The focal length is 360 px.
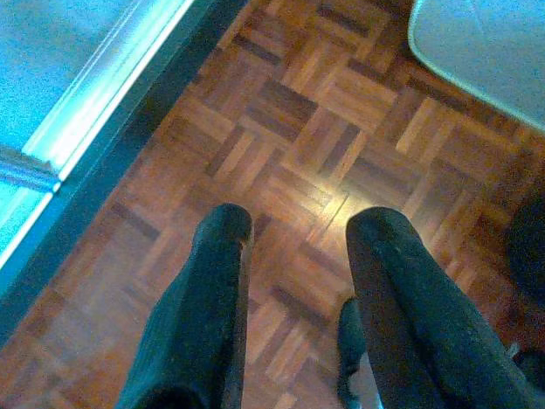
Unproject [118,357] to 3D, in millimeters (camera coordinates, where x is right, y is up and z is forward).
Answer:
(-293, -290, 675)

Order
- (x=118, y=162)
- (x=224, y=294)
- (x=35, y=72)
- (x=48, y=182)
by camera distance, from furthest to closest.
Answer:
(x=118, y=162), (x=48, y=182), (x=35, y=72), (x=224, y=294)

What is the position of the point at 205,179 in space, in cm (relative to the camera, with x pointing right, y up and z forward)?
(-13.2, 4.9, 70.3)

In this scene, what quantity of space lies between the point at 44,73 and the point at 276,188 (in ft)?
1.40

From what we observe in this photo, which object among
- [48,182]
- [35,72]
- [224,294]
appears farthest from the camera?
[48,182]

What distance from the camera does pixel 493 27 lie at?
0.52 meters

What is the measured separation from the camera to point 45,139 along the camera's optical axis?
0.61 metres

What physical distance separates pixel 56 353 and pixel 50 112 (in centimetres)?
45.7

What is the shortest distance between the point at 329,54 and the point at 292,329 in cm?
53.7

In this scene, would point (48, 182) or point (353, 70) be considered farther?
point (353, 70)

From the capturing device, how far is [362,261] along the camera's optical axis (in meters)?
0.09

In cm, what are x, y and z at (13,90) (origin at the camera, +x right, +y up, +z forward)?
(-38.8, 17.1, 53.3)

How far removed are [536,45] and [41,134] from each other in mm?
787

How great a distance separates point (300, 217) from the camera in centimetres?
67.3

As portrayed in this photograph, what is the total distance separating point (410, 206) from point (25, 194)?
678 millimetres

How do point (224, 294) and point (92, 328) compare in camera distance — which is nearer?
point (224, 294)

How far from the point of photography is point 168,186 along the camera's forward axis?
0.71 metres

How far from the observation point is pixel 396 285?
0.07 m

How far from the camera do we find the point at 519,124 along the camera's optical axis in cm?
65.1

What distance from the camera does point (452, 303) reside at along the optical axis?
0.204 feet

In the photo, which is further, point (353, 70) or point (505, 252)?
point (353, 70)

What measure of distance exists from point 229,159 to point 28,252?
393 mm

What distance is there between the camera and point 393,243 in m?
0.08
